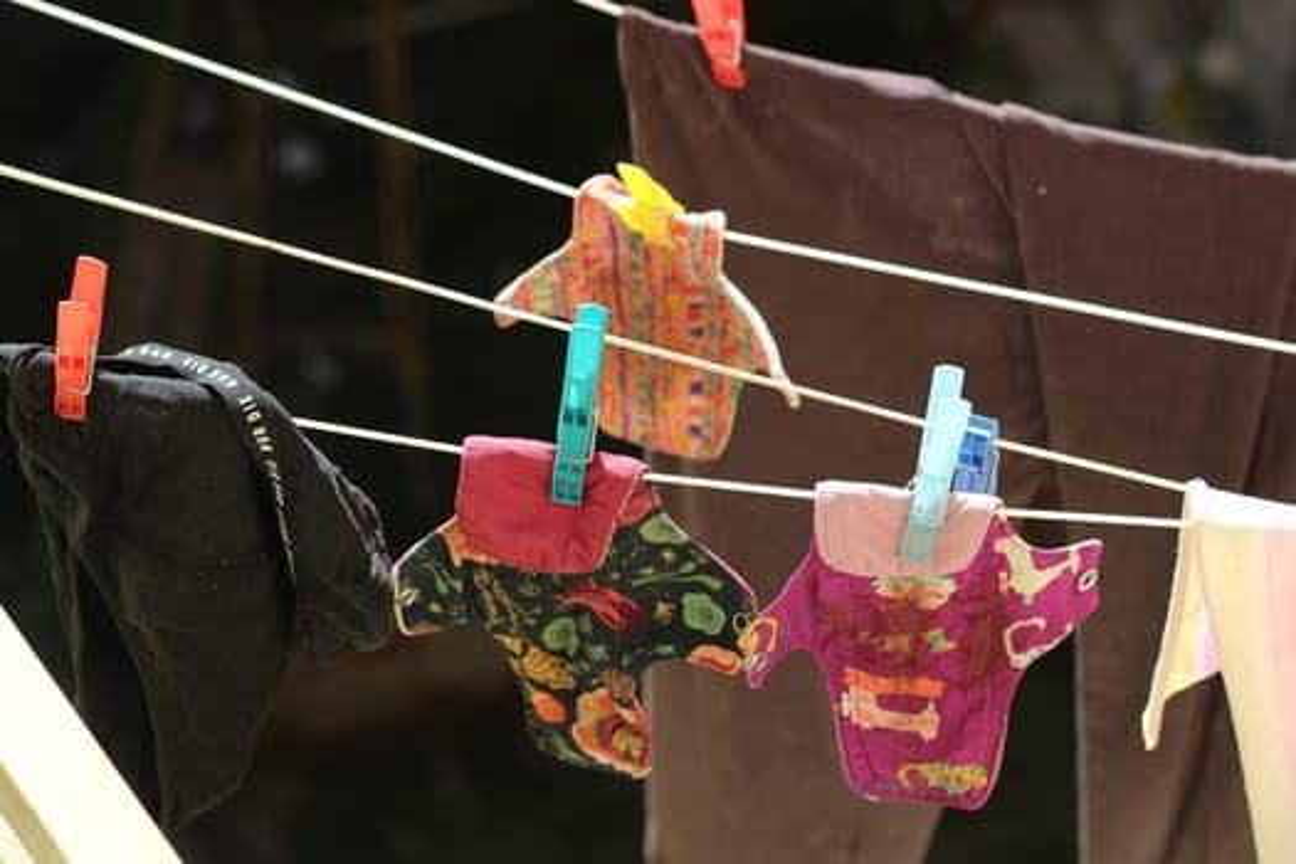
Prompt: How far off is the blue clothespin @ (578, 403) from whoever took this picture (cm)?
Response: about 119.8 cm

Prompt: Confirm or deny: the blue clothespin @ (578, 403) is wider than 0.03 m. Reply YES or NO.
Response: NO

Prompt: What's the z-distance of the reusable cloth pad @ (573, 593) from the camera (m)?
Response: about 1.276 m

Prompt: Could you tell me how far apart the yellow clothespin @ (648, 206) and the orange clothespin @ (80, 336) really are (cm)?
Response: about 25.5 cm

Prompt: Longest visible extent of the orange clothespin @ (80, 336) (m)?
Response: about 0.065 m

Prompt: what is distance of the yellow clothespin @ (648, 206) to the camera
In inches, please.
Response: about 51.5 in

